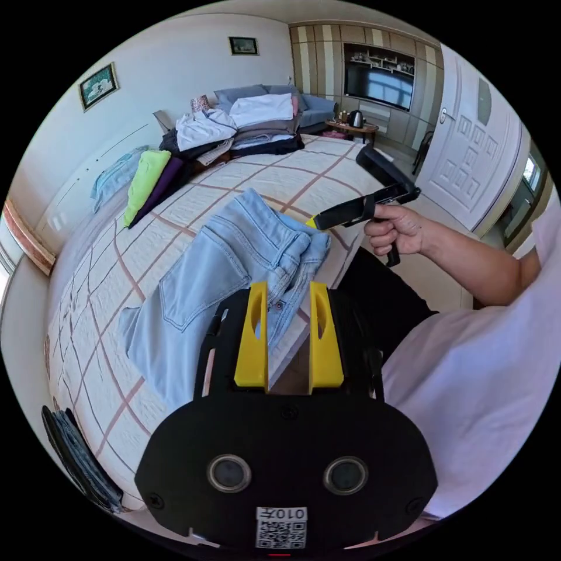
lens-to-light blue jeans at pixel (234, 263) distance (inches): 11.3
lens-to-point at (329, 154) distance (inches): 22.9
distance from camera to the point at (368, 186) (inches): 19.0
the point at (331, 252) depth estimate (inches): 16.0
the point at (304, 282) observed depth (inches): 11.0
